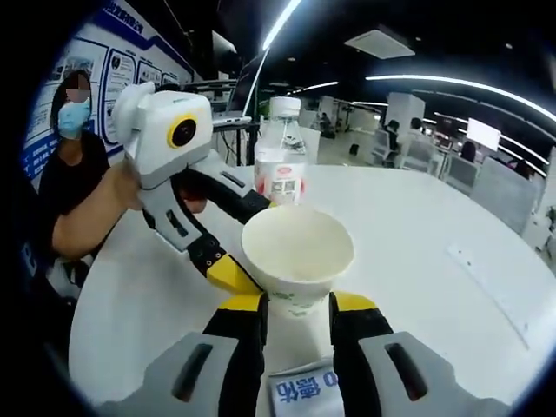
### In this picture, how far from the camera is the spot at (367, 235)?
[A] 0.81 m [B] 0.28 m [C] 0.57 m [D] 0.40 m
B

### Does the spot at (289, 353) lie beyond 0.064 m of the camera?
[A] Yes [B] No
A

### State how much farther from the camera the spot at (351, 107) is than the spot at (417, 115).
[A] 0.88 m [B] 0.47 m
A

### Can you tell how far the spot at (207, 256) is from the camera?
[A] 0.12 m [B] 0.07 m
A

